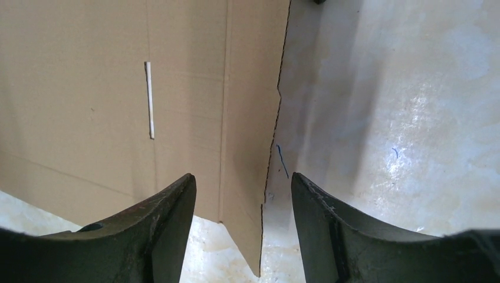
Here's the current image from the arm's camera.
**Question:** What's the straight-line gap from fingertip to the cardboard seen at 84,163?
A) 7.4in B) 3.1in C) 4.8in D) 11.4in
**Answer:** A) 7.4in

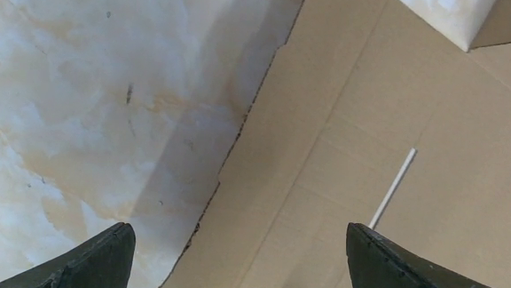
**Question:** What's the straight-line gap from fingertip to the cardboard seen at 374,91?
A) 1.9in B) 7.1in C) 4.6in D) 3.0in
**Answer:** C) 4.6in

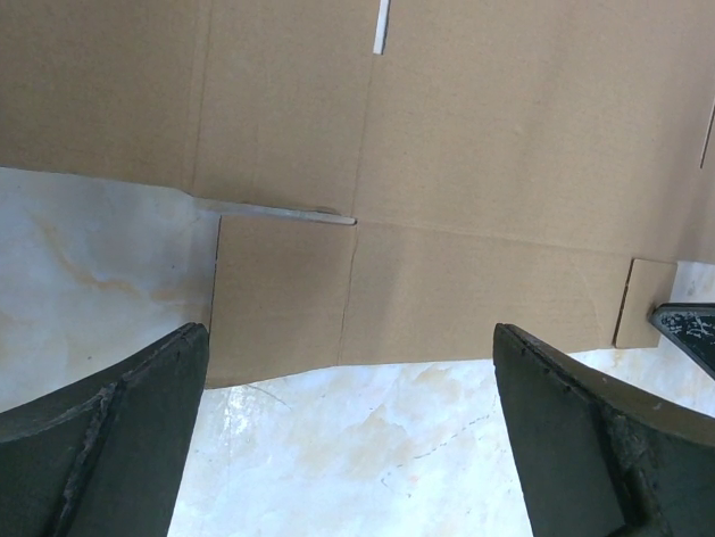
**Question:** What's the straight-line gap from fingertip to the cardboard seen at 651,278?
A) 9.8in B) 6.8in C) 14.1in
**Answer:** A) 9.8in

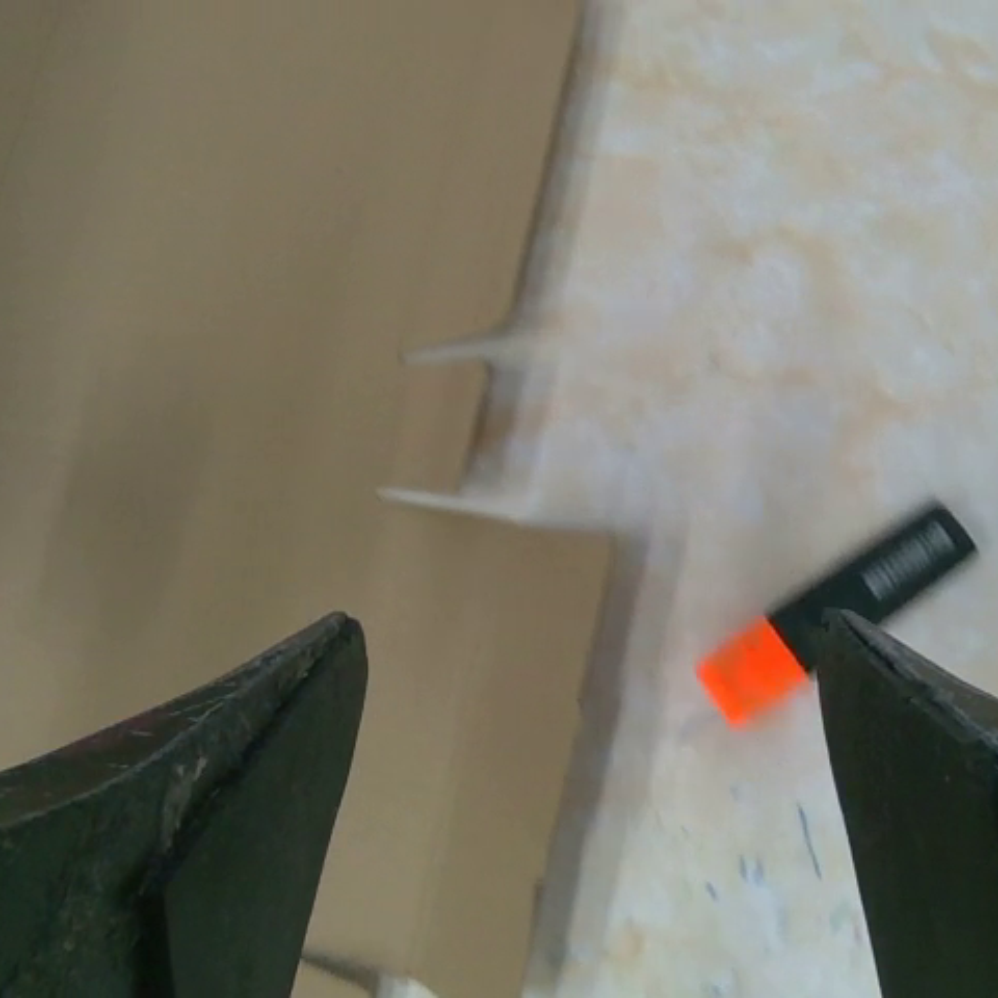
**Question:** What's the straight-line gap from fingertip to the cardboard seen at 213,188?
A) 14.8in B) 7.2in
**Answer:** A) 14.8in

